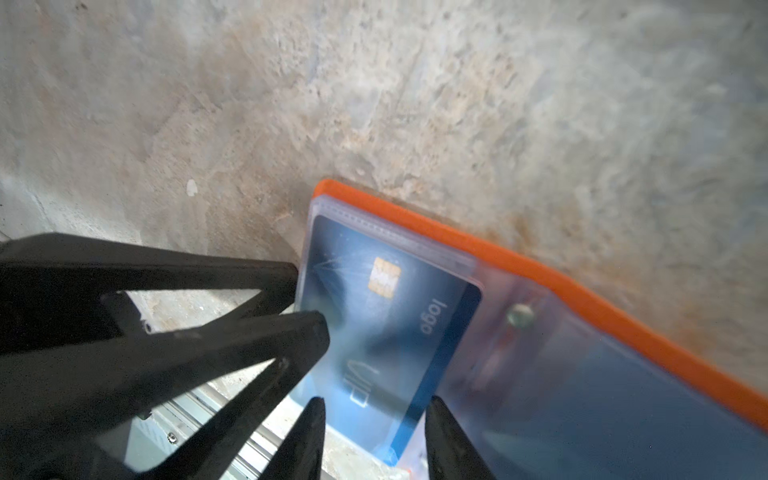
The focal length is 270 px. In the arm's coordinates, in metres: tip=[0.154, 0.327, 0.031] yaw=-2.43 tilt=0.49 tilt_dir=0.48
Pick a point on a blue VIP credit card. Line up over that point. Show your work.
Blue VIP credit card: pixel (398, 309)
Where the gripper would land: (382, 387)
Gap right in the image ≈ 0.005 m
Gap up in the image ≈ 0.034 m
Image right, in the arm's axes = (cos(yaw), sin(yaw)) = (cos(-2.43), sin(-2.43)) = (-0.757, -0.653)
Image up, in the arm's axes = (-sin(yaw), cos(yaw)) = (0.653, -0.757)
Move = gap right · image right + gap up · image up = 0.005 · (-0.757, -0.653) + 0.034 · (0.653, -0.757) = (0.018, -0.029) m
Goal = tip + move = (0.154, 0.327) + (0.018, -0.029) = (0.172, 0.298) m
Distance to move = √(0.018² + (-0.029)²) = 0.034 m
Lined up before the move (within 0.02 m)? 0.034 ≥ 0.02, so no
